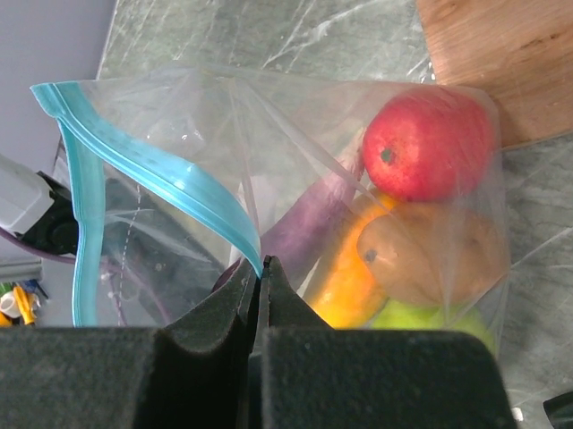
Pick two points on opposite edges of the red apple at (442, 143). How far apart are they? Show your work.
Real size ≈ 8.5 cm
Opposite edges: (362, 143), (497, 143)
Size in the image = 497 - 362 = 135 px
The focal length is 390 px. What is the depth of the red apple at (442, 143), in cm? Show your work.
Depth = focal length · real size / size in the image = 390 · 8.5 / 135 = 24.6 cm
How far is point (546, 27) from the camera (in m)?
0.24
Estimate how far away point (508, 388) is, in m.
0.26
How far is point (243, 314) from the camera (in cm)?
8.8
